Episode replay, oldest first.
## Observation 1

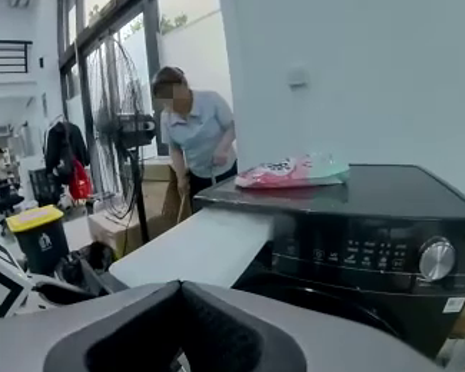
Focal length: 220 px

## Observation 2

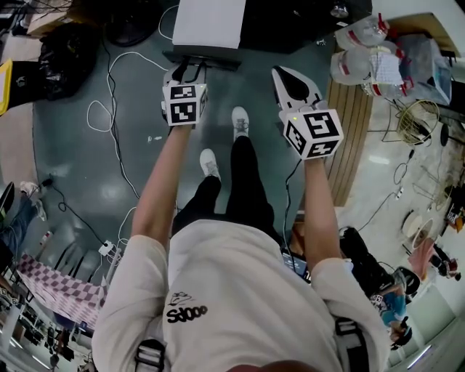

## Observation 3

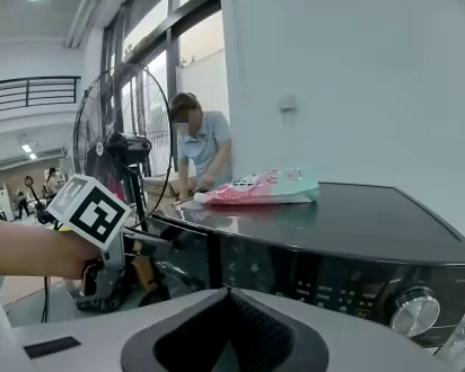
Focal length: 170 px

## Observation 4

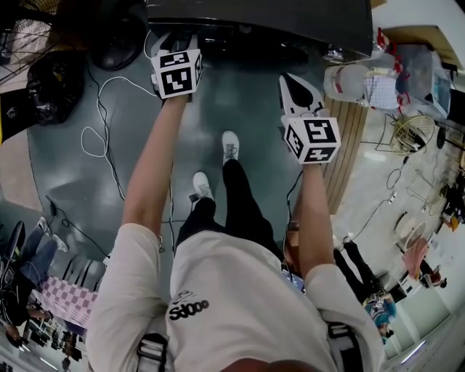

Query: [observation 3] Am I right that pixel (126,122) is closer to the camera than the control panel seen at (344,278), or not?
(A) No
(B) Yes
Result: A
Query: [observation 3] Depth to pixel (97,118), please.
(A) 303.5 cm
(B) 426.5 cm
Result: A
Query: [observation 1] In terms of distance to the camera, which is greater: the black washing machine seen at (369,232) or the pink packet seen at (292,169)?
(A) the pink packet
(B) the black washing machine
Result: A
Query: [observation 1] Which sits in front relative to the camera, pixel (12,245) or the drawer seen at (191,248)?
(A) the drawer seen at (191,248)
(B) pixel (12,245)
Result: A
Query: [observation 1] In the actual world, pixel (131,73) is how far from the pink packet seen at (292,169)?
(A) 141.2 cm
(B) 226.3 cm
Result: B
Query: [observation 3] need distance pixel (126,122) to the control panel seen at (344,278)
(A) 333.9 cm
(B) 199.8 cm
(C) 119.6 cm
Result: A
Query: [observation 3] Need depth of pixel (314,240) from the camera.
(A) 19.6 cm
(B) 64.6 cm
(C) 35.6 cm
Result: A
